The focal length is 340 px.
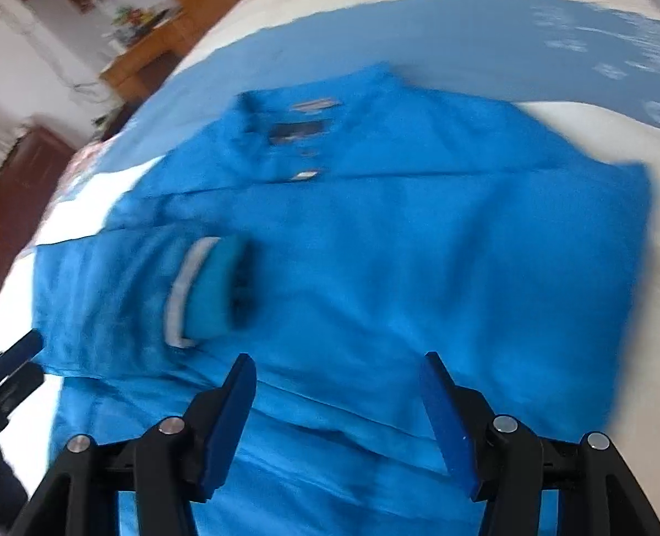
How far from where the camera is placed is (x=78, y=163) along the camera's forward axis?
1.730 metres

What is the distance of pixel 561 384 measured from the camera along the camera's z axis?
0.376 ft

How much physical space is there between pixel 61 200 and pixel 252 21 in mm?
589

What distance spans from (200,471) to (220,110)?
421 mm

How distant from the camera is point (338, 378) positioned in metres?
0.167

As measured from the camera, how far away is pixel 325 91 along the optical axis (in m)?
0.289

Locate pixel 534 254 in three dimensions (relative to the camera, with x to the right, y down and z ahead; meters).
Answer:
(0.100, -0.007, 0.144)

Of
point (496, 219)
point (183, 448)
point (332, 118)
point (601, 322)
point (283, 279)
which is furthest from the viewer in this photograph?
point (332, 118)

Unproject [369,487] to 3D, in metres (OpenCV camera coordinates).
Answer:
(0.018, 0.103, 0.134)

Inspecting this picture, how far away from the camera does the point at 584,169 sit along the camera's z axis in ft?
0.485

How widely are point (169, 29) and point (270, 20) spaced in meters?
1.971

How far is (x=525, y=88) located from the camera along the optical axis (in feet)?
0.715

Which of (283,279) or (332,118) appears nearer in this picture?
(283,279)

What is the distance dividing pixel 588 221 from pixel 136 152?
562 mm

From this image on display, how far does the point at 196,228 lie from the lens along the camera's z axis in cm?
23.7

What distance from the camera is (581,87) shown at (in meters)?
0.196

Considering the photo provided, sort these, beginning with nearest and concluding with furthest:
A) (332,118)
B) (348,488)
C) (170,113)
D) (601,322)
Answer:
1. (601,322)
2. (348,488)
3. (332,118)
4. (170,113)

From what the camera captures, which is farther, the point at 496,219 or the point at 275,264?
the point at 275,264

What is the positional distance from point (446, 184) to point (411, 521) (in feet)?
0.586

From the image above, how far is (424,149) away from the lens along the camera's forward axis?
0.683 feet

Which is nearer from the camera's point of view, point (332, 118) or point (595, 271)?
point (595, 271)

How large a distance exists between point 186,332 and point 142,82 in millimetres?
2931

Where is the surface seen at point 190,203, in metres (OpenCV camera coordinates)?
(-0.121, -0.056, 0.273)
